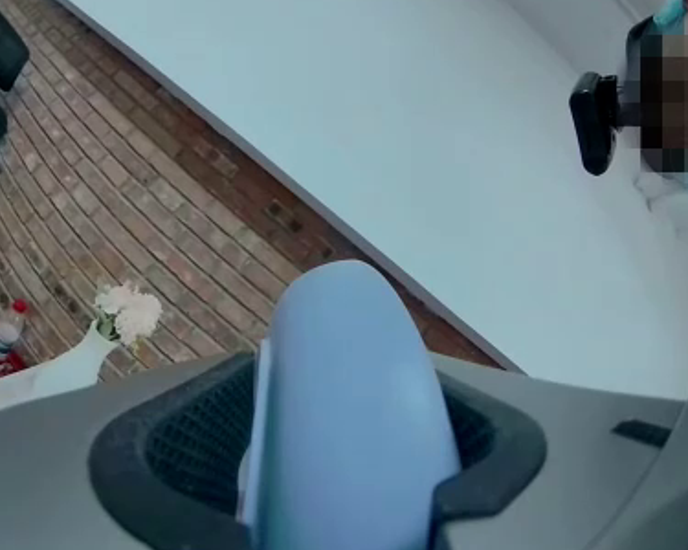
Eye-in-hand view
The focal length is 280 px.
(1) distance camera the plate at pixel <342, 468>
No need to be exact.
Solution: 0.07 metres
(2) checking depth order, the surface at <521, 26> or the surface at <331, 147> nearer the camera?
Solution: the surface at <331, 147>
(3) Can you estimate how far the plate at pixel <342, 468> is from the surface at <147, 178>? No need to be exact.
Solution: 0.89 metres
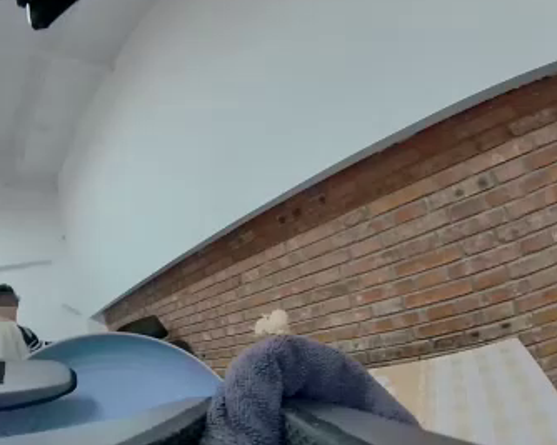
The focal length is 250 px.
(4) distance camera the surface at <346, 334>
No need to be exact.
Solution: 0.97 metres
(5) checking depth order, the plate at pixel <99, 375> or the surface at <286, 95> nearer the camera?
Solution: the plate at pixel <99, 375>
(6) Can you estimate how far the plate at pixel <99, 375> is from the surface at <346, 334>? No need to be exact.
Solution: 0.97 metres
